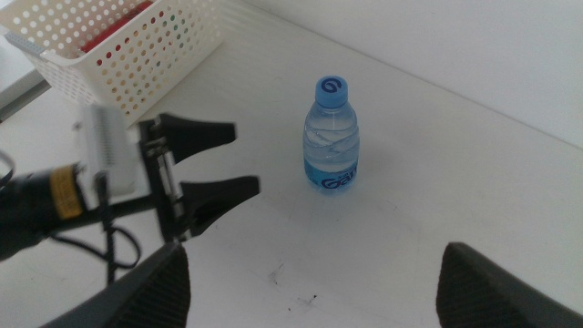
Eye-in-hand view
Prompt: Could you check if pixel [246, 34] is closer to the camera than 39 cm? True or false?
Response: false

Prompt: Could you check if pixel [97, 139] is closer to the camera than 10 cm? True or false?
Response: false

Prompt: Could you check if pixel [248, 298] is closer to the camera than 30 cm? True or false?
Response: false

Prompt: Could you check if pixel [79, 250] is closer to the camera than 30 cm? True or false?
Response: false

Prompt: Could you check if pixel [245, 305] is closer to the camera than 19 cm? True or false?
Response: false

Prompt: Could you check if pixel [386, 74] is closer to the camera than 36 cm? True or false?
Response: false

